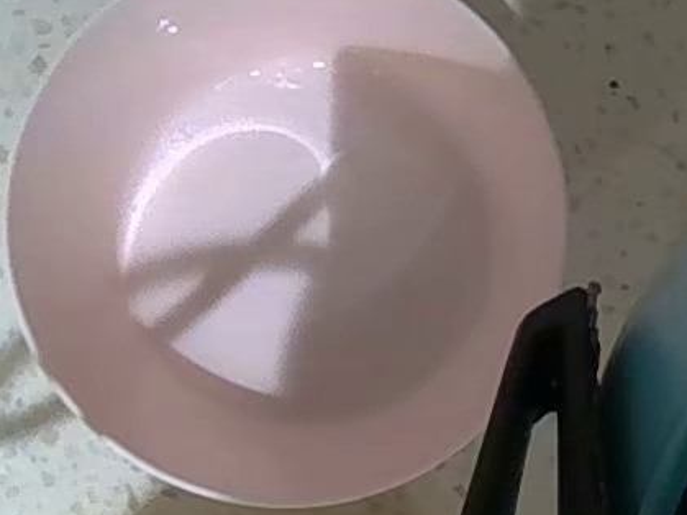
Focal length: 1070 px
What's the depth of the pale pink bowl at (x=284, y=215) in this frame in cm? Leave out the unit.
26.4
What's the depth of the point at (x=661, y=51) in this frame in cm? Leave out the unit.
27.3
What's the depth of the point at (x=192, y=345) in this frame in cm? Leave out the unit.
26.1
What's the depth of the point at (x=163, y=117) in this frame in cm? Leave out the unit.
25.8
